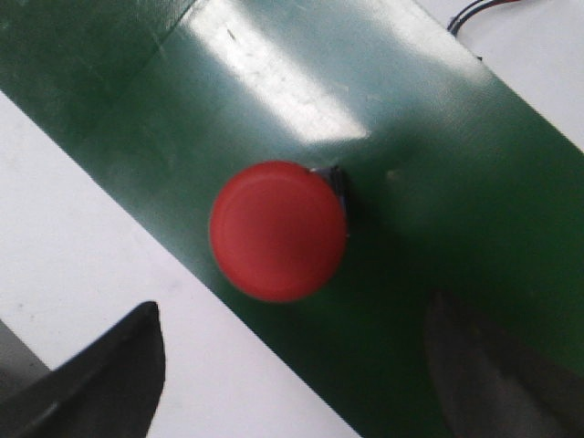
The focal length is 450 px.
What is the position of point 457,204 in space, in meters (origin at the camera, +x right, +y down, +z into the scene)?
(0.069, -0.002, 0.186)

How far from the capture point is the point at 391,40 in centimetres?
18.3

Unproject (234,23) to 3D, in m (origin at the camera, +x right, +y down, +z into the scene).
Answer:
(-0.023, -0.078, 0.191)

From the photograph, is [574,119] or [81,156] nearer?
[81,156]

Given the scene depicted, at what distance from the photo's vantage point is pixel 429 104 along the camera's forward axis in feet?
0.602

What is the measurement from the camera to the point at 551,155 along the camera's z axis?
17.9cm

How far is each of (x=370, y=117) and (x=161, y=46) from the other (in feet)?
0.312

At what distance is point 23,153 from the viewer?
28.5 cm

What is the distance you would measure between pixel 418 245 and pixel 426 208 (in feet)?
0.053

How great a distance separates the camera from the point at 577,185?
0.179 m

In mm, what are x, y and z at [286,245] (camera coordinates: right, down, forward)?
(-1, 9, 105)

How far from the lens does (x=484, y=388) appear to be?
0.278ft

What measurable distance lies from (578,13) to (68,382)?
0.277 meters

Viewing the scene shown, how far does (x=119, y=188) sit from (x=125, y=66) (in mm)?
54

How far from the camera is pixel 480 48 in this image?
240 mm

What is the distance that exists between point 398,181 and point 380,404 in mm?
99

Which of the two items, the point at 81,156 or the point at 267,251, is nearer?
the point at 267,251

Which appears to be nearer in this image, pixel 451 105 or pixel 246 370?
pixel 451 105

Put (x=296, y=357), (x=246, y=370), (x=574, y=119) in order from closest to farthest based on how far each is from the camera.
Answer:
(x=296, y=357), (x=574, y=119), (x=246, y=370)

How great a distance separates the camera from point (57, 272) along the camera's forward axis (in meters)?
0.291

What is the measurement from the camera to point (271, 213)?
10.5 centimetres

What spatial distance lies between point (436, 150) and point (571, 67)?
11.3 centimetres

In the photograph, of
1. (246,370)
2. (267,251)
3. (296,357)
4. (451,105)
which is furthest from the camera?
(246,370)
